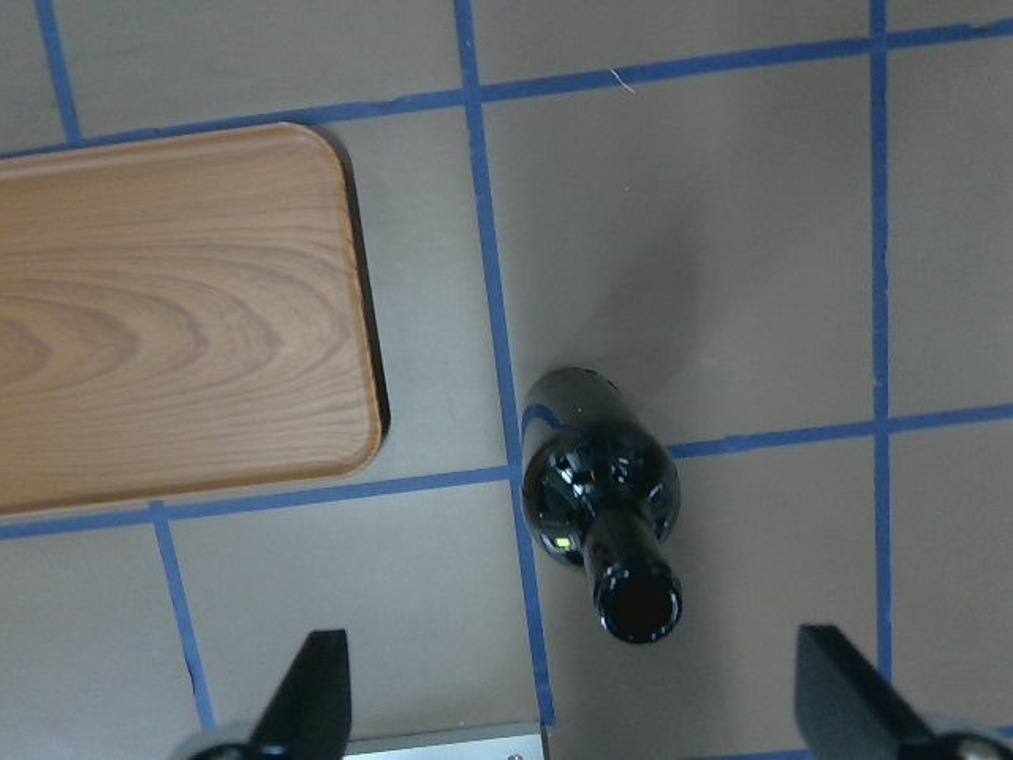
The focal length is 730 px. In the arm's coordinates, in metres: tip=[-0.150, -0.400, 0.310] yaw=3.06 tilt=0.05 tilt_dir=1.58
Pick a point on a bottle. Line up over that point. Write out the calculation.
Bottle: pixel (599, 478)
Where the gripper would land: (535, 424)
Error right in the image ≈ 0.024 m
Error up in the image ≈ -0.008 m
Image right, in the arm's axes = (cos(yaw), sin(yaw)) = (cos(3.06), sin(3.06)) = (-0.997, 0.082)
Image up, in the arm's axes = (-sin(yaw), cos(yaw)) = (-0.082, -0.997)
Move = error right × image right + error up × image up = 0.024 × (-0.997, 0.082) + (-0.008) × (-0.082, -0.997) = (-0.023, 0.010) m
New position = tip + move = (-0.150, -0.400) + (-0.023, 0.010) = (-0.173, -0.390) m
Length of the move = √((-0.023)² + 0.010²) = 0.025 m
Lined up before the move (within 0.02 m)? 0.025 ≥ 0.02, so no
